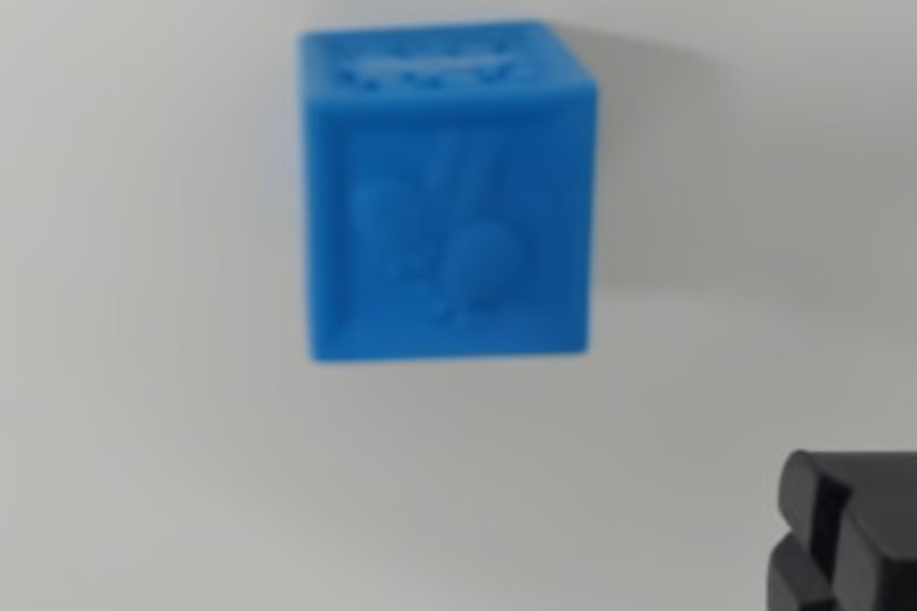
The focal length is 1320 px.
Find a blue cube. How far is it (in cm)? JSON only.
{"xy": [448, 134], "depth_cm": 24.9}
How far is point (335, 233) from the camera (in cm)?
25.4
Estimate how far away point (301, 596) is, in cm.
33.4
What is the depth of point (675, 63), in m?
0.294
